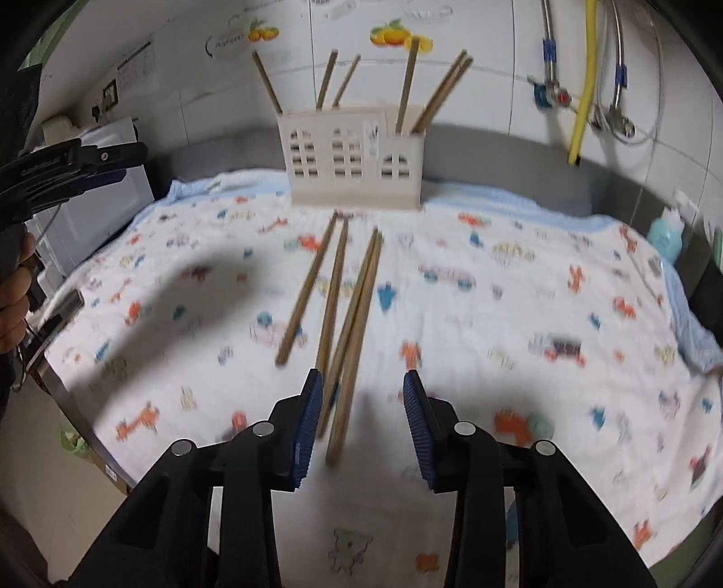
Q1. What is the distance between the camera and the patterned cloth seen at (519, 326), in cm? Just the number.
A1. 20.5

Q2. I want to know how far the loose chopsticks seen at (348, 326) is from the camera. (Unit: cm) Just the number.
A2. 20.9

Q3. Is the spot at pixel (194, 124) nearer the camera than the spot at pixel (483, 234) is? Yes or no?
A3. No.

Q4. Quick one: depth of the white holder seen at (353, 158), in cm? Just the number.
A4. 31.6

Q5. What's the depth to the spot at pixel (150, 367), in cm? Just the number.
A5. 18.7

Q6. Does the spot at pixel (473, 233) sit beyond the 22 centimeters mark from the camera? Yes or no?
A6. Yes.

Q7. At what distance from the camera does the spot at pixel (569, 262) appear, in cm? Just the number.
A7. 26.6

